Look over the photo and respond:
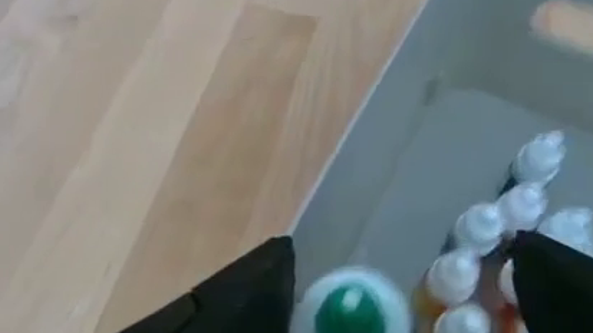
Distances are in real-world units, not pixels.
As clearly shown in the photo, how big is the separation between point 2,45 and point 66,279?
0.159m

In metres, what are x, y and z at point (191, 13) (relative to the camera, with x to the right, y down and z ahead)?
(-0.063, -0.093, 0.293)

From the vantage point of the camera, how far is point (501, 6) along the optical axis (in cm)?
19.6

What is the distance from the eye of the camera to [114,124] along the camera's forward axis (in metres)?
0.258

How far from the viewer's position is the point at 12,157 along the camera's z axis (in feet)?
0.833

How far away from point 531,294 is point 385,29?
213 mm

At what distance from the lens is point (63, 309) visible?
0.693 ft

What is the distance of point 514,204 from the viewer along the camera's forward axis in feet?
0.567

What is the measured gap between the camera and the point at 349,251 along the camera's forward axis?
20.8 cm

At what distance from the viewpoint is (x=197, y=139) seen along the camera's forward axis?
248 millimetres

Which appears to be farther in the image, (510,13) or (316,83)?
(316,83)

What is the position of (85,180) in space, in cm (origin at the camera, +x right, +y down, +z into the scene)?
(-10.2, 0.7, 24.3)

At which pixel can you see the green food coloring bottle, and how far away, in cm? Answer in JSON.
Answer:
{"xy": [352, 329], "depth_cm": 9.9}

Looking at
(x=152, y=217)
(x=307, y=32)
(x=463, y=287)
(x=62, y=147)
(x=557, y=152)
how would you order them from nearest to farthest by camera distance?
1. (x=463, y=287)
2. (x=557, y=152)
3. (x=152, y=217)
4. (x=62, y=147)
5. (x=307, y=32)

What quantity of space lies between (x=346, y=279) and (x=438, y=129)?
0.152 meters

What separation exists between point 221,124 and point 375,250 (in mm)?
105

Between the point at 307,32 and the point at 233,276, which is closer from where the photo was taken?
the point at 233,276

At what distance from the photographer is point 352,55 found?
0.266 m
